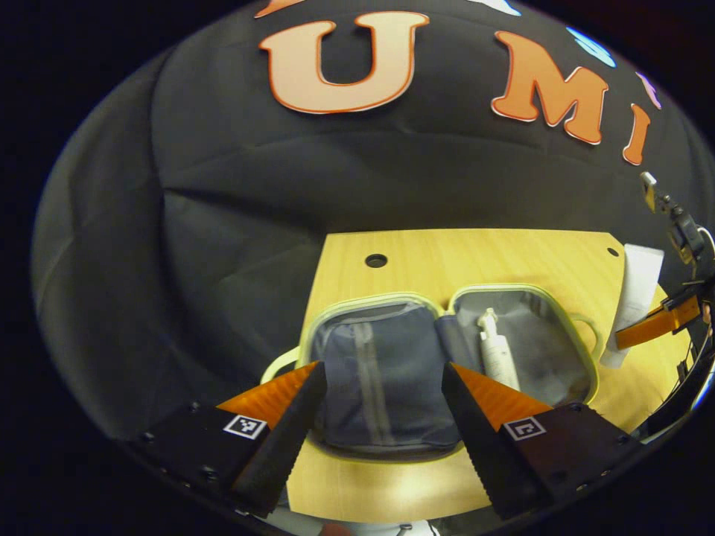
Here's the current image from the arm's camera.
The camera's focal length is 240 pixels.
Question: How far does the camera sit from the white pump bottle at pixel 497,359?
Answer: 29.6cm.

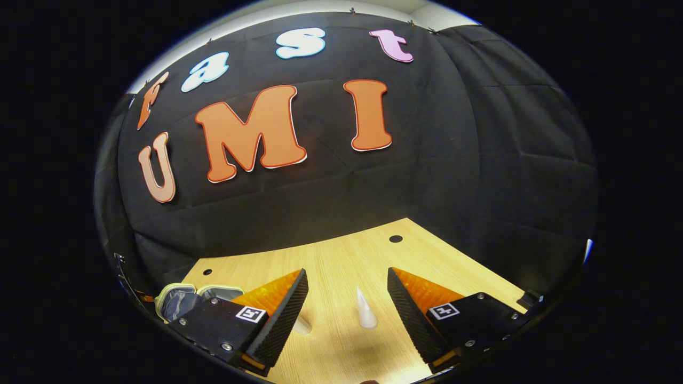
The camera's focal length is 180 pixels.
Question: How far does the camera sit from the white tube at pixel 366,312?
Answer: 25.2cm.

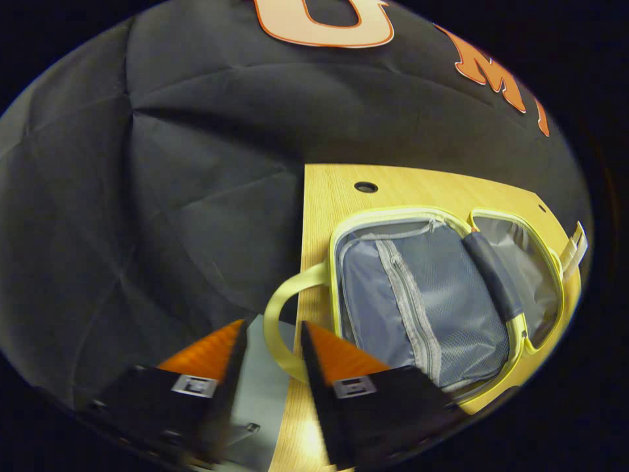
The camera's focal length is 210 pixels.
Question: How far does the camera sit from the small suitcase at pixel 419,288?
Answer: 19.1cm.

